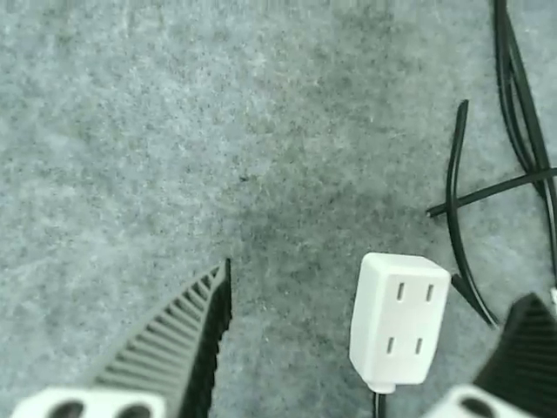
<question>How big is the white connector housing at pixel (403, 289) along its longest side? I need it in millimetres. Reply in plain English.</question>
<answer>Maybe 57 mm.</answer>
